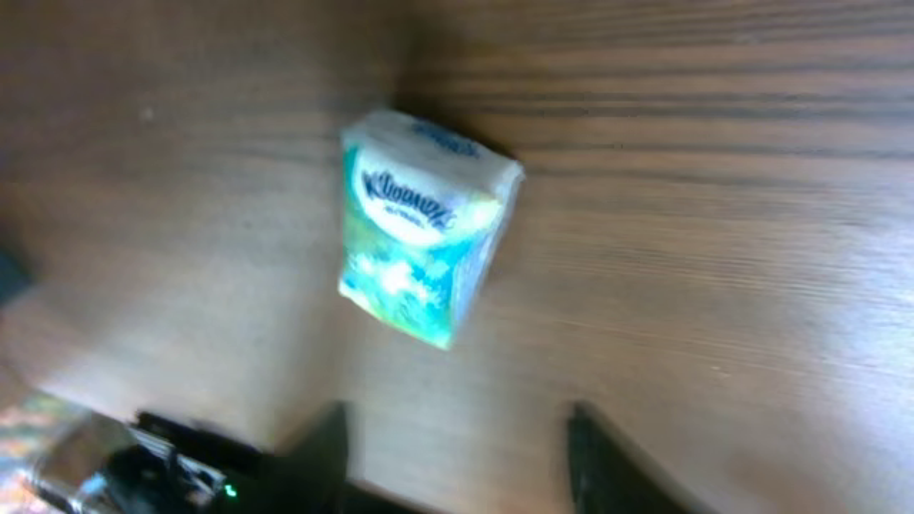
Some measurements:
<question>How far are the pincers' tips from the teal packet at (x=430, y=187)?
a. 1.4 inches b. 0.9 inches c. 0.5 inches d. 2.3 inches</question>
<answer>d</answer>
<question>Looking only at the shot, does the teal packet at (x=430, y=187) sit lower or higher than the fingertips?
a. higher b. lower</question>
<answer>a</answer>
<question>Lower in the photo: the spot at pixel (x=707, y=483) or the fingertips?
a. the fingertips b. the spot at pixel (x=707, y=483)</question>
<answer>b</answer>
